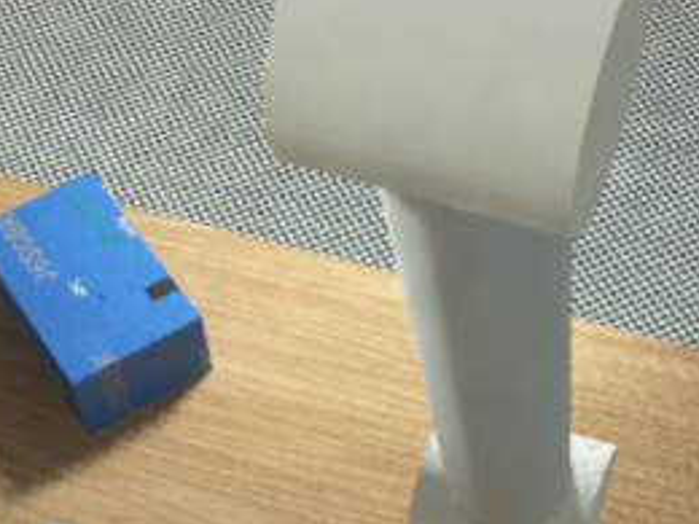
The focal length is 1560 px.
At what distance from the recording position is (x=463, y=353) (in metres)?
0.63

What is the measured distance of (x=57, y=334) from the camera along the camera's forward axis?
1.04 m

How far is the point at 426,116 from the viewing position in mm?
464

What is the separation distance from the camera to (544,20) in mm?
452

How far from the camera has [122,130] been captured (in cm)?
231.9

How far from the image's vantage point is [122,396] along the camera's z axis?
1.06 meters

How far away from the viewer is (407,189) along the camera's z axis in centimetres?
49.2

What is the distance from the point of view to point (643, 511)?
3.306ft

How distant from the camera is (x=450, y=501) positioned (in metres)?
0.87
